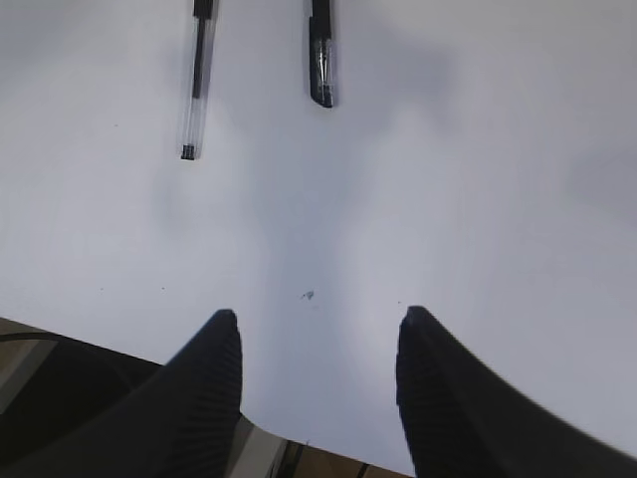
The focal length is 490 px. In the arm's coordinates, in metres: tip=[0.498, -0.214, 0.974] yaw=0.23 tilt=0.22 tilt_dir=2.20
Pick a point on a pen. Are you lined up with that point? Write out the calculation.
Pen: at (204, 25)
Going straight down, the gripper lands at: (336, 196)
Gap right in the image ≈ -0.078 m
Gap up in the image ≈ 0.099 m
Image right, in the arm's axes = (cos(yaw), sin(yaw)) = (cos(0.23), sin(0.23)) = (0.974, 0.228)
Image up, in the arm's axes = (-sin(yaw), cos(yaw)) = (-0.228, 0.974)
Move = gap right · image right + gap up · image up = -0.078 · (0.974, 0.228) + 0.099 · (-0.228, 0.974) = (-0.099, 0.079) m
New position = tip + move = (0.498, -0.214) + (-0.099, 0.079) = (0.399, -0.135) m
Distance to move = √((-0.099)² + 0.079²) = 0.127 m
Lined up (within 0.02 m)? 0.127 ≥ 0.02, so no
